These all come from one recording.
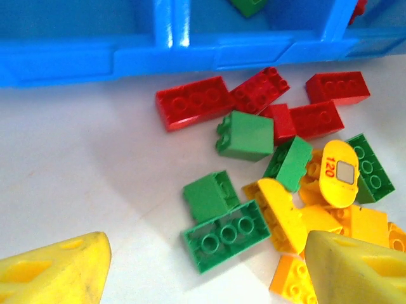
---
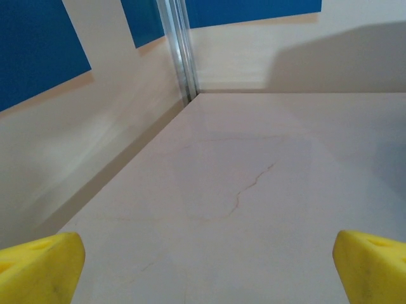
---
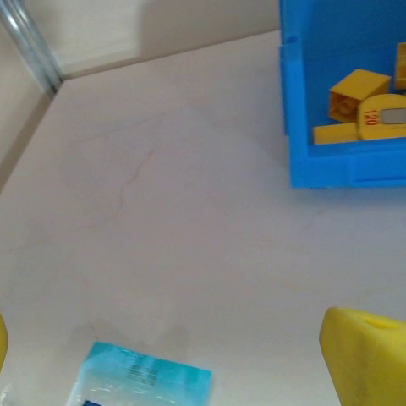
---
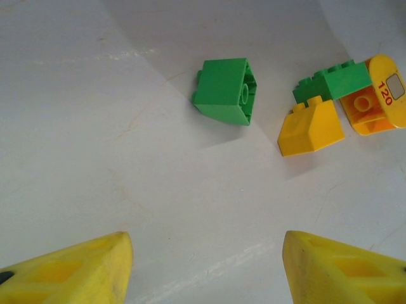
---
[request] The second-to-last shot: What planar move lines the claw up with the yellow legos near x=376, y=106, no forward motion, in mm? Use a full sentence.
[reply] The alignment correction needed for the yellow legos near x=376, y=106 in the gripper's frame is 179 mm to the right and 26 mm up.
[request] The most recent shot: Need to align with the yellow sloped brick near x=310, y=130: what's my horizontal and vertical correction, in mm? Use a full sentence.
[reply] In the wrist camera view, aligning the jaws with the yellow sloped brick near x=310, y=130 takes a move of 68 mm to the right and 14 mm up.
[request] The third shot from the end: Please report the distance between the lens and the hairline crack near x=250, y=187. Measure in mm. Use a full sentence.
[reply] The hairline crack near x=250, y=187 is at a depth of 285 mm.
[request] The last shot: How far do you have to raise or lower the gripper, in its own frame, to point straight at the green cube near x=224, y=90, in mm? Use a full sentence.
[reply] Measured in the wrist cam image, the green cube near x=224, y=90's vertical distance from the end effector's aim line is 40 mm up.
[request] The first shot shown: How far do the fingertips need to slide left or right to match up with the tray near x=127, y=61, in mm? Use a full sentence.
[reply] To be in line with the tray near x=127, y=61, the fingertips should slide 59 mm to the left.
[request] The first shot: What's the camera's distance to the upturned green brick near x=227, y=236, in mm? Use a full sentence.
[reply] From where the picture was taken, the upturned green brick near x=227, y=236 is about 194 mm away.
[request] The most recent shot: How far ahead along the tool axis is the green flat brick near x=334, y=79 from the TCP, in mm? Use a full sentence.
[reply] Ignoring sideways offset, the green flat brick near x=334, y=79 is ahead of the fingertips along the tool axis by 111 mm.
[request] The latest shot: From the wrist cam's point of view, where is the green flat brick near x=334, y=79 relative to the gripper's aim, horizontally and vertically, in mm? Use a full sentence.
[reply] To point right at the green flat brick near x=334, y=79, I need to shift 90 mm to the right and 42 mm up.
